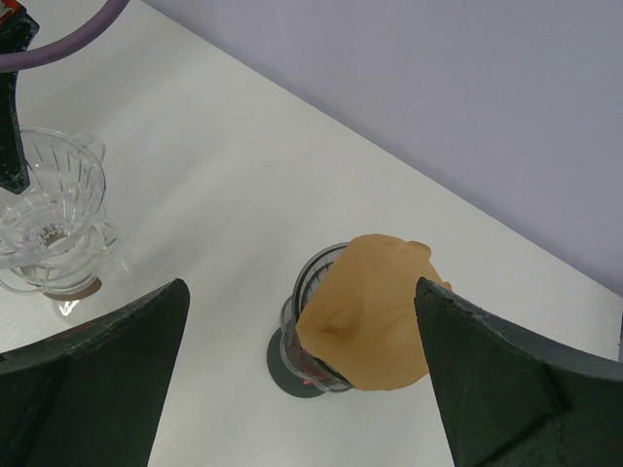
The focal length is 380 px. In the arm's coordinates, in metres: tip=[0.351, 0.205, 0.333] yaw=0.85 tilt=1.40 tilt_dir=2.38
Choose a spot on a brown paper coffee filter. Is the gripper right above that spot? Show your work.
Brown paper coffee filter: pixel (357, 323)
Where the gripper would land: (235, 393)
Offset right in the image ≈ 0.053 m
Offset up in the image ≈ 0.013 m
Image right, in the arm's axes = (cos(yaw), sin(yaw)) = (cos(0.85), sin(0.85)) = (0.660, 0.751)
Image up, in the arm's axes = (-sin(yaw), cos(yaw)) = (-0.751, 0.660)
Move = offset right * image right + offset up * image up = 0.053 * (0.660, 0.751) + 0.013 * (-0.751, 0.660) = (0.025, 0.048) m
Goal = tip + move = (0.351, 0.205) + (0.025, 0.048) = (0.376, 0.253) m
Length of the move = sqrt(0.025^2 + 0.048^2) = 0.054 m
Lined up (within 0.02 m)? 0.054 >= 0.02, so no
